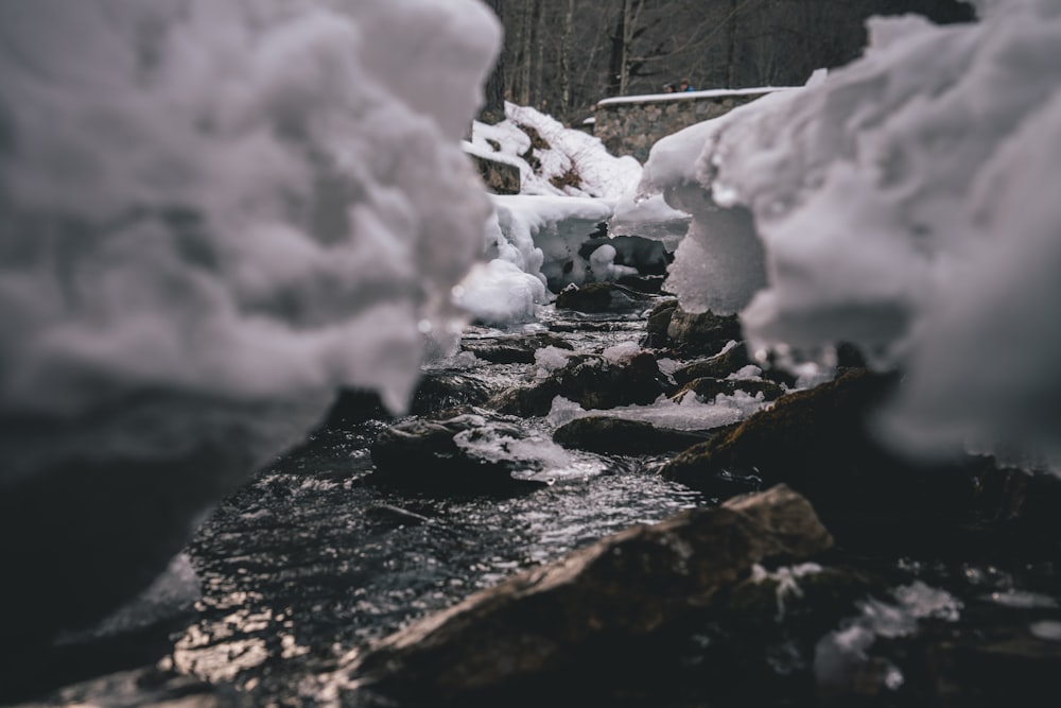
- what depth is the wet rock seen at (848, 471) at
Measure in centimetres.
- 210.1 cm
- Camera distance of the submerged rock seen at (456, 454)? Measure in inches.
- 89.2 in
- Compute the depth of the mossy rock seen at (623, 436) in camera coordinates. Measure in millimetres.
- 2486 mm
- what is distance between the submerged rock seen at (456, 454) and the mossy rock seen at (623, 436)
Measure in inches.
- 19.5 in
